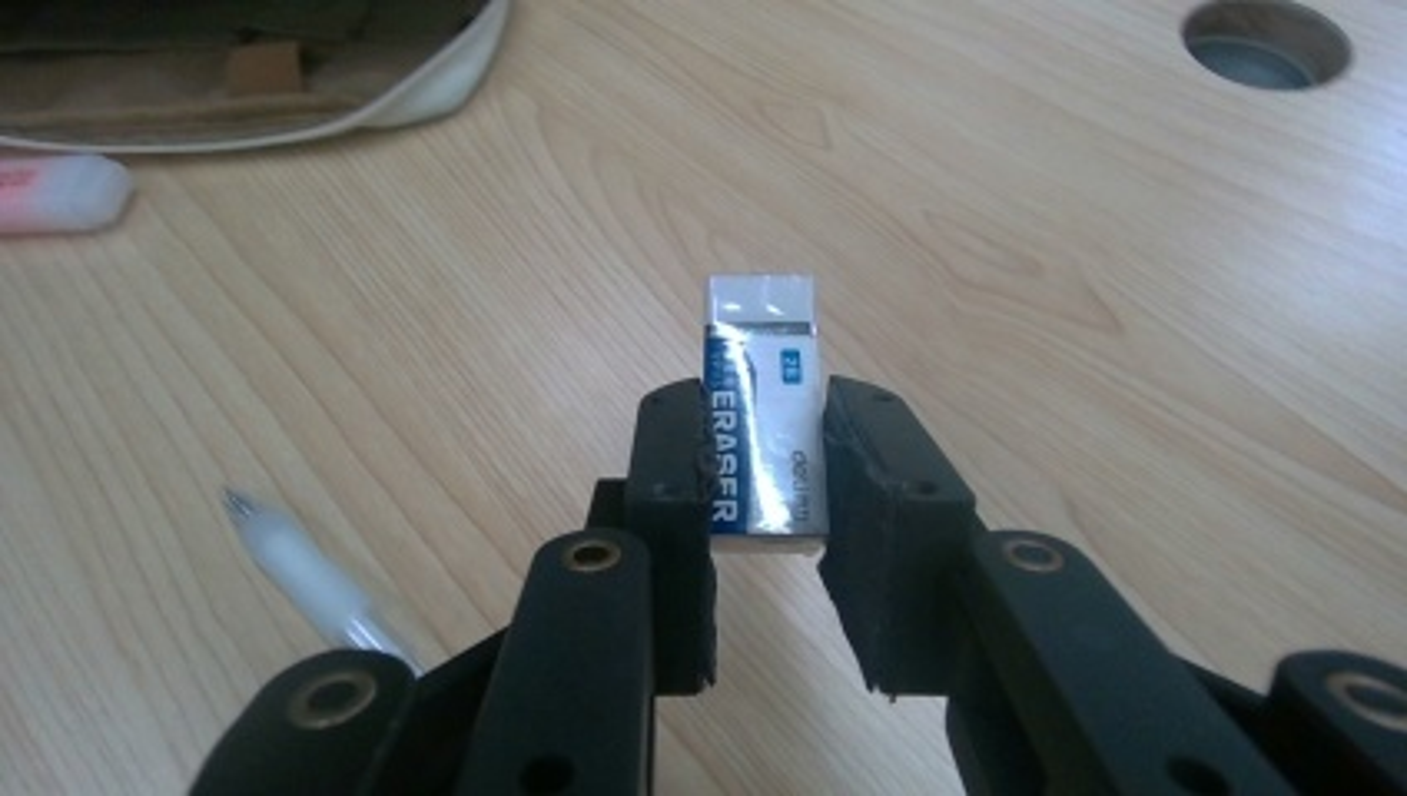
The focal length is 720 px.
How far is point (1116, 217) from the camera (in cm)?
20.5
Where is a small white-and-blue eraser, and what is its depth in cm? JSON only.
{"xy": [761, 412], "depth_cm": 9.3}
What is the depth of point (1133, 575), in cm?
15.7
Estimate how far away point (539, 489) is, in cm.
17.6
